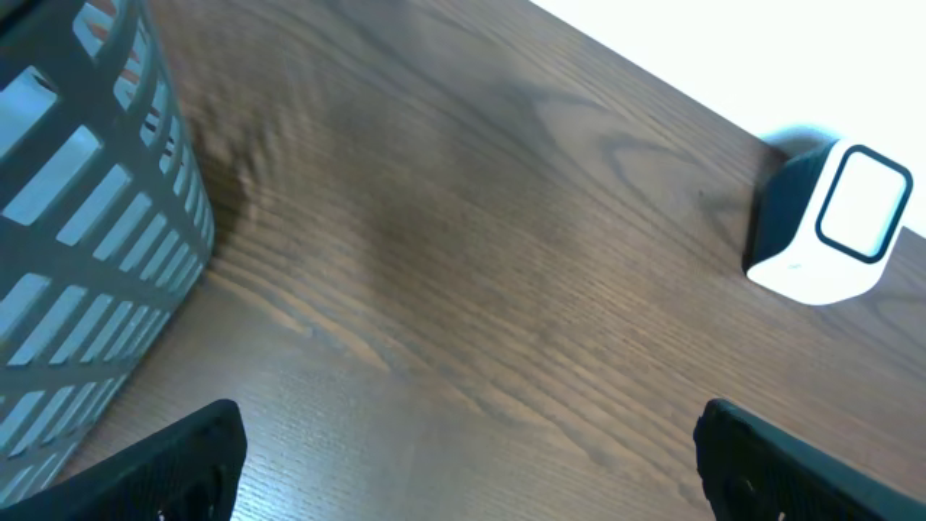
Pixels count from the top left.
How much lateral travel brings the tool tip in line with the grey slatted basket seen at (107, 226), in cm? Answer: left: 14.6
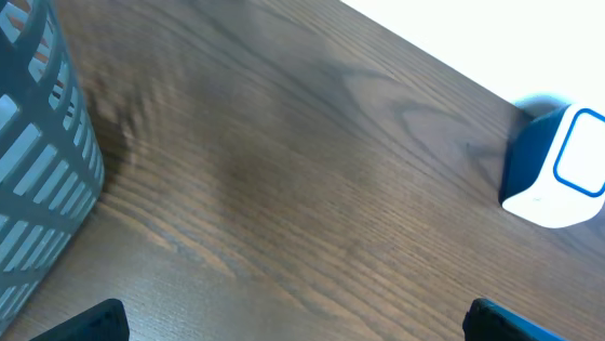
How much lateral travel brings the tool tip in line with the grey slatted basket seen at (23, 153), in cm? Answer: left: 14.4
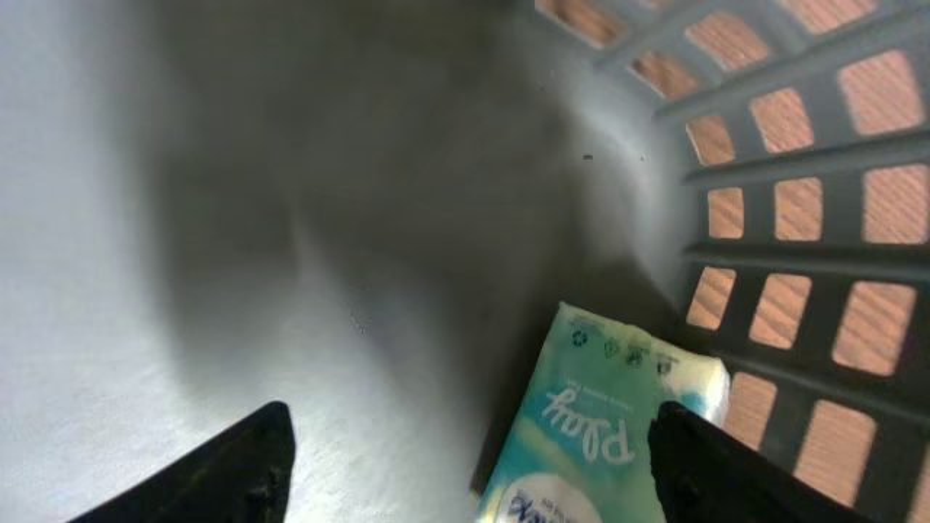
How much lateral travel brings the tool tip in line with the pale green wipes pack seen at (573, 472), in cm? Answer: right: 3.1
